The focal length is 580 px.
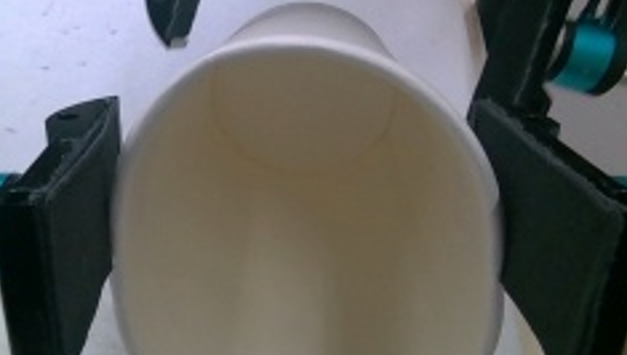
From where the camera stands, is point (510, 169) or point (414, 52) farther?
point (414, 52)

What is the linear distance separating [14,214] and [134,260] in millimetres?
27

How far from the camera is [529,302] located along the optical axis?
86 mm

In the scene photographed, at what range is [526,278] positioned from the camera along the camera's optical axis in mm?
86

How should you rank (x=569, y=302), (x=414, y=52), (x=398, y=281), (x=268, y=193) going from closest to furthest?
(x=569, y=302) → (x=398, y=281) → (x=268, y=193) → (x=414, y=52)

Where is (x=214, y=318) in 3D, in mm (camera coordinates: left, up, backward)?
(18, -25, -103)

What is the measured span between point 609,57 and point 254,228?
86mm

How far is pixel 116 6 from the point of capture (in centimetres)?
31.7

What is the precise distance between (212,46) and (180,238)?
8.76 inches

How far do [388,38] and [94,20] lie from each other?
0.539 ft

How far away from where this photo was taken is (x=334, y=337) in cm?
10.8

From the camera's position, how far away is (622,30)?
0.437ft

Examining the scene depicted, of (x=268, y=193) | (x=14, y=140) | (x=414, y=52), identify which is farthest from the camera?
(x=414, y=52)

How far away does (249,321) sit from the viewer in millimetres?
108

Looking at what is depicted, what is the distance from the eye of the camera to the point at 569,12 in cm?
13.6

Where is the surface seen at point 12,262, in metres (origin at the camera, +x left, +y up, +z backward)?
(0.038, -0.011, -0.070)

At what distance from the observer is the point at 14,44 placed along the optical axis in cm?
29.2

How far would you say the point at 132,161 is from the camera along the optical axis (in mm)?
86

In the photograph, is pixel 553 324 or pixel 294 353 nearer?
pixel 553 324

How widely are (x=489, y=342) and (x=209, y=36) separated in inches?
10.03

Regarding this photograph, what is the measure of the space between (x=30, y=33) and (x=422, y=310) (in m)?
0.28

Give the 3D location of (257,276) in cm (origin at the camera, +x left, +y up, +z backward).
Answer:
(1.1, -1.9, -11.5)

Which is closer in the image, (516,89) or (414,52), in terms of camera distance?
(516,89)
